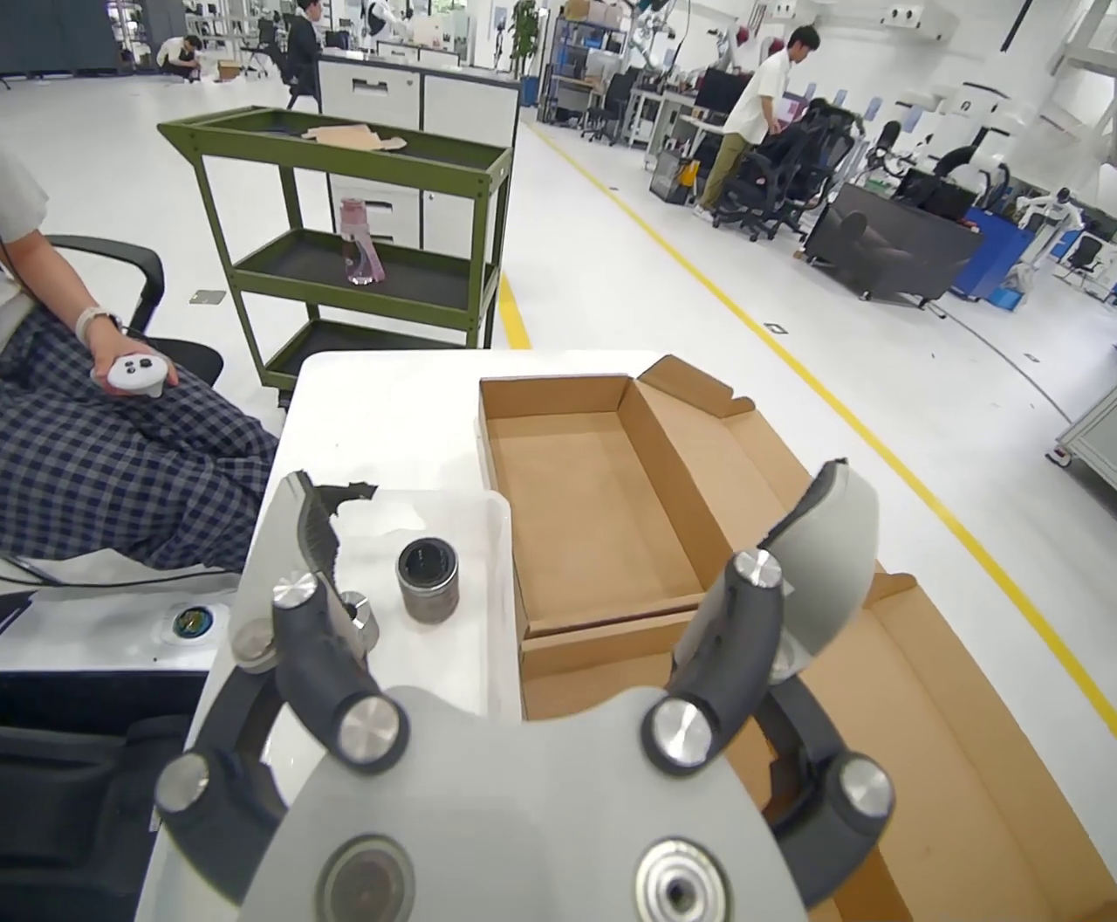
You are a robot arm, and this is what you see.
Prompt: Hey, how wide's the bearing, in centimeters? Reply in plain English.
Response: roughly 4.7 cm

Prompt: So how long's the bearing, in centimeters? Reply in plain English.
Response: 7.8 cm or so.

Prompt: What's farther from the viewpoint: the green cart or the tray? Reply in plain English.
Response: The green cart is deeper.

